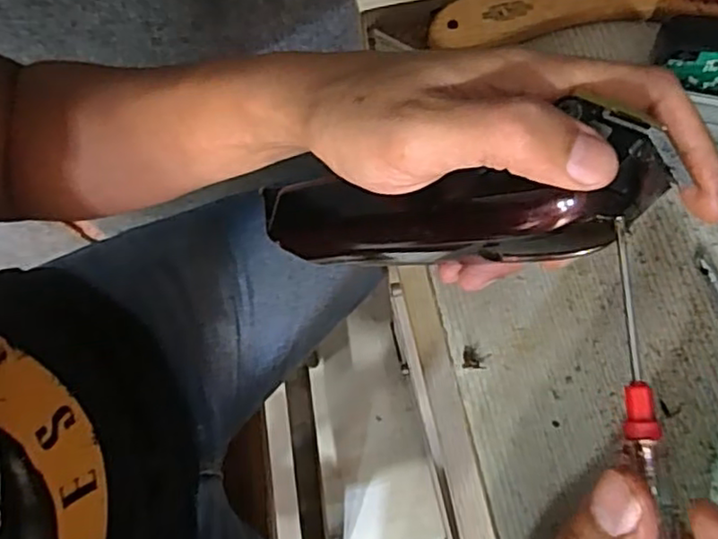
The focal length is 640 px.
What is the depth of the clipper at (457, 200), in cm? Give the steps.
Endpoints: (277, 246), (652, 136)
Physical size ≈ 14.7 cm
Size in pixels = sqrt((652 - 277)^2 + (246 - 136)^2) = 391 px
Depth = focal length * physical size / size in pixels = 640 * 14.7 / 391 = 24.1 cm
